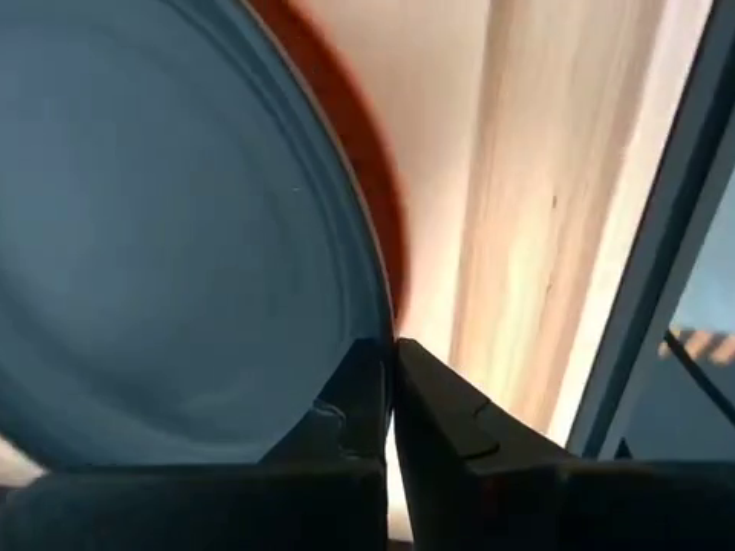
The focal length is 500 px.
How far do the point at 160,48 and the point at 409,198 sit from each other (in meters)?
0.080

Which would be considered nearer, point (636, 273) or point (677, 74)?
point (677, 74)

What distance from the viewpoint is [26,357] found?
0.174 metres

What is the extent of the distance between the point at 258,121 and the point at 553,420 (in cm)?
15.6

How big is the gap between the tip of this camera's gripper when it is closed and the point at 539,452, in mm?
51

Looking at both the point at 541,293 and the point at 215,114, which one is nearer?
the point at 215,114

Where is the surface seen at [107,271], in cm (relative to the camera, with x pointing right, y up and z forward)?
(-8.4, 0.1, 15.6)

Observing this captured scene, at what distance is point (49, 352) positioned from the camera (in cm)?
17.3

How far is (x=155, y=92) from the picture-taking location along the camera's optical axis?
129mm

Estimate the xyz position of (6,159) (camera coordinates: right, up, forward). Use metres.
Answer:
(-0.110, 0.035, 0.145)

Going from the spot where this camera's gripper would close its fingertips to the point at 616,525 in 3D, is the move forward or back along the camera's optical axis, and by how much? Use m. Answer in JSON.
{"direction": "back", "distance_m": 0.073}

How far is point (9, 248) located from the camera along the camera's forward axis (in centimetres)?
15.9

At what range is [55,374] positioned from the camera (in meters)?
0.176

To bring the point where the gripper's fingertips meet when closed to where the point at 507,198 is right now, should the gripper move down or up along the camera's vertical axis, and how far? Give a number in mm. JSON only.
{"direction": "up", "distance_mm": 43}

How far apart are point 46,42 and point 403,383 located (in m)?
0.130

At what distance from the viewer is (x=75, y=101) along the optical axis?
13.4cm

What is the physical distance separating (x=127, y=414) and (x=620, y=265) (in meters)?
0.176

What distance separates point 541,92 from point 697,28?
0.037 m

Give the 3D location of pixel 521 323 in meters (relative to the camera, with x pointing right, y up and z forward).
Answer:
(0.053, -0.017, 0.175)

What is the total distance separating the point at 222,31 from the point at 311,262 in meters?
0.062

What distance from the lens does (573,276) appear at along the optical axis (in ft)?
0.535

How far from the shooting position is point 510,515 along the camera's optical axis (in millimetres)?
47

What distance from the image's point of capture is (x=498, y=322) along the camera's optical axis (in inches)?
6.90

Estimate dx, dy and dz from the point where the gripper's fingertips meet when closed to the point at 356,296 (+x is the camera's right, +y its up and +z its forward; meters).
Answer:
(-0.007, 0.015, 0.024)

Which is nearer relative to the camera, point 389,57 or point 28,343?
point 389,57
